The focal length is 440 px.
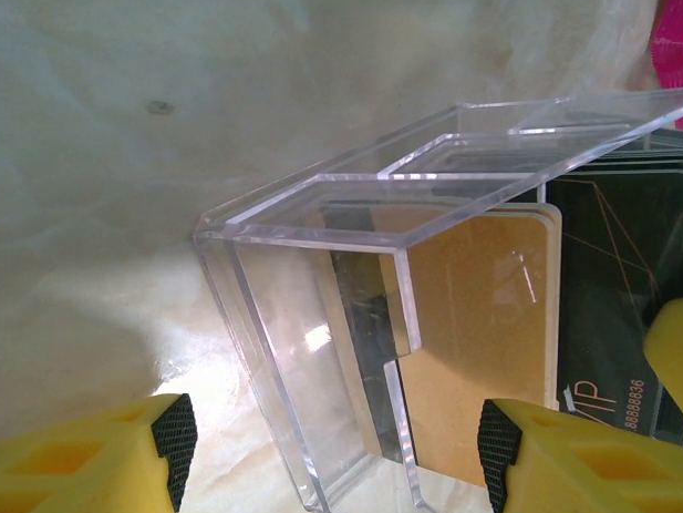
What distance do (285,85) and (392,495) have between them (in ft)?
0.516

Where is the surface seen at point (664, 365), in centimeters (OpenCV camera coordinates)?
(7.0, 2.3, 9.4)

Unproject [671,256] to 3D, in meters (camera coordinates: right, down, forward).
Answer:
(0.067, 0.000, 0.089)

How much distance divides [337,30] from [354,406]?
0.109 m

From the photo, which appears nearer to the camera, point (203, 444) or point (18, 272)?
point (18, 272)

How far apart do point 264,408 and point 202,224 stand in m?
0.055

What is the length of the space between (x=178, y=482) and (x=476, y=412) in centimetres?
7.2

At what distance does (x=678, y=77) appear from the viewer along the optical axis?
0.210m

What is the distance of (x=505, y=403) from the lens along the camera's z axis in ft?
0.281

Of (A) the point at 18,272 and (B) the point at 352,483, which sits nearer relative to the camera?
(A) the point at 18,272

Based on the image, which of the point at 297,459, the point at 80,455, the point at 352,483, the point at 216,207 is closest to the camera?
the point at 80,455

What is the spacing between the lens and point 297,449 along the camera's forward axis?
0.433 ft

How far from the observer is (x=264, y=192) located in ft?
0.340

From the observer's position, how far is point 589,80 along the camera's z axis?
0.191m

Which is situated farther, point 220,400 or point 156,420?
point 220,400

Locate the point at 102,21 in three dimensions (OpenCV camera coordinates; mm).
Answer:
(-42, -41, 75)

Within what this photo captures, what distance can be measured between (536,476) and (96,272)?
8.7 centimetres

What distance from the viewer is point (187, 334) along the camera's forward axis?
100 millimetres

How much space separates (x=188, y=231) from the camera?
94 mm

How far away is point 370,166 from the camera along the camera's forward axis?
123mm

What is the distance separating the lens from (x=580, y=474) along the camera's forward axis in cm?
6.1

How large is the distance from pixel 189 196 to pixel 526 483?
8.4 cm

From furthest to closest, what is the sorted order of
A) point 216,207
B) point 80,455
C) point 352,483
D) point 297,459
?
point 352,483 > point 297,459 > point 216,207 > point 80,455
